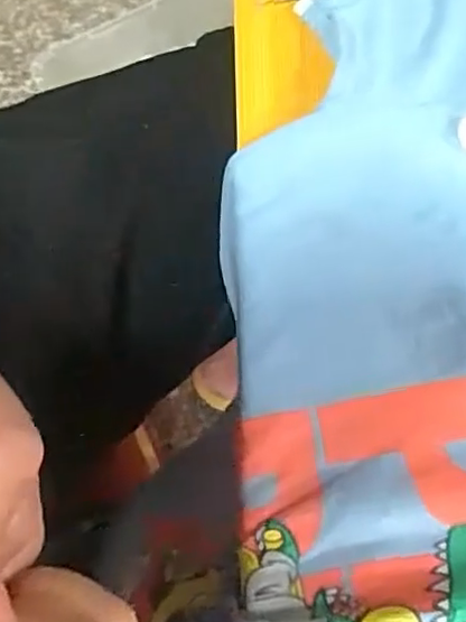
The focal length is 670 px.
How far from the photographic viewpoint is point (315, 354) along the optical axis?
21.9 centimetres

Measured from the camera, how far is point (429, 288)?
0.720ft

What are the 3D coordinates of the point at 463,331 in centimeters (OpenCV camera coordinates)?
(7.5, 0.6, 21.4)

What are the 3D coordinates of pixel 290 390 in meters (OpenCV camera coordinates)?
(0.019, 0.024, 0.217)

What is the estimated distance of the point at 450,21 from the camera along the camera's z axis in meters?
0.237

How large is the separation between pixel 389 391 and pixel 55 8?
2.779 feet

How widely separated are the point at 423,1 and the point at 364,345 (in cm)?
13.3

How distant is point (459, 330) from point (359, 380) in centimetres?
3.7

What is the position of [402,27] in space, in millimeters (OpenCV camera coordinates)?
(64, -107, 237)

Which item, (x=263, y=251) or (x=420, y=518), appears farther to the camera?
(x=263, y=251)

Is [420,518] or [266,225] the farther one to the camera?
[266,225]

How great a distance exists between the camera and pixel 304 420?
0.215 m

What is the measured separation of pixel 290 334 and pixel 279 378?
1.5 cm

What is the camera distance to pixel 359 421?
0.214 metres

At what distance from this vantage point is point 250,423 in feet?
0.710

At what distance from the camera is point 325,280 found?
225 millimetres

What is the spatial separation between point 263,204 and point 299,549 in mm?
110

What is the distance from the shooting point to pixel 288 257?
0.228 m

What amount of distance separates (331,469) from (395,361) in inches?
1.55

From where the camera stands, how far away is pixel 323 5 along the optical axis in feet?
0.776
